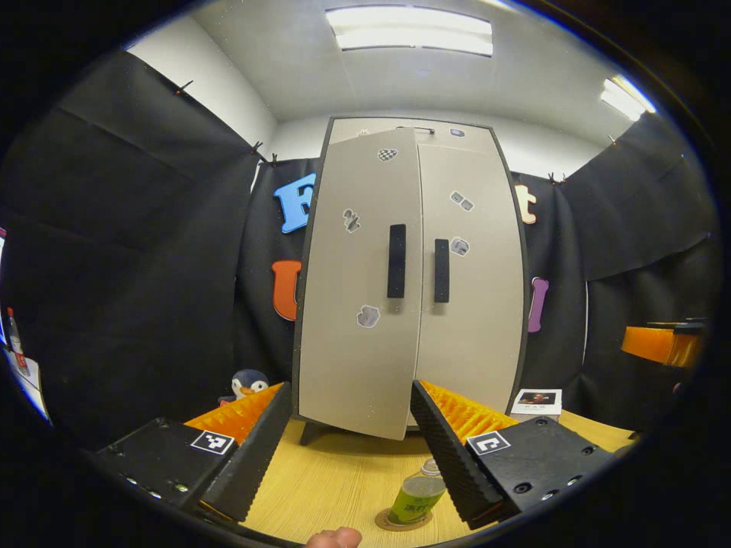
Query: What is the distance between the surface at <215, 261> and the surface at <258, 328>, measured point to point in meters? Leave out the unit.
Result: 0.383
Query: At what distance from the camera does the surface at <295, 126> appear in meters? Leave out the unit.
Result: 1.689
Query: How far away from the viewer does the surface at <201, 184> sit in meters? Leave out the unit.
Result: 0.758
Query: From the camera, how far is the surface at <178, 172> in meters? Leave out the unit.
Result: 0.637
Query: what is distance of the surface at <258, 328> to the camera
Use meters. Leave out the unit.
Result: 0.979
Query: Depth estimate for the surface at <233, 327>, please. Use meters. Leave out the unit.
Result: 0.967
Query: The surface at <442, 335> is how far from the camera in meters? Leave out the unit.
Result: 0.410
